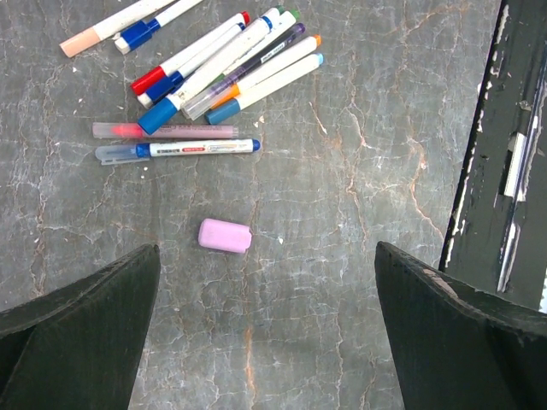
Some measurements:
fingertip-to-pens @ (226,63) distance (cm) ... 21.5
